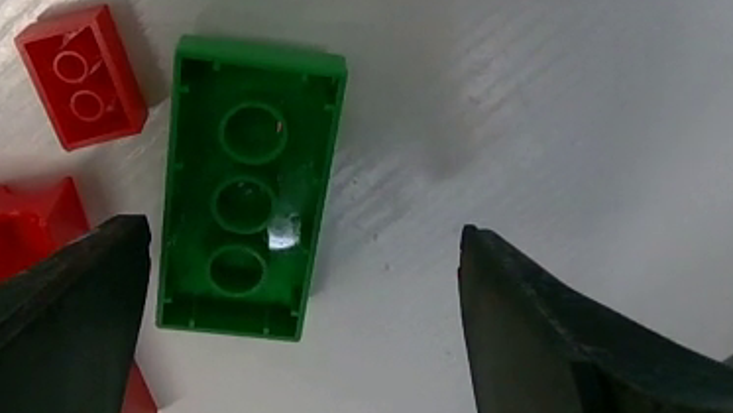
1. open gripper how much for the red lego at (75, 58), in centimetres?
1.8 cm
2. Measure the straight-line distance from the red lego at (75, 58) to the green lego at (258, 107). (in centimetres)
3.6 cm
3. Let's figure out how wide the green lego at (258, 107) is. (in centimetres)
3.1 cm
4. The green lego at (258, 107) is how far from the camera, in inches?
5.7 in
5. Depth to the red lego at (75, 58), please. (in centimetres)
14.5 cm
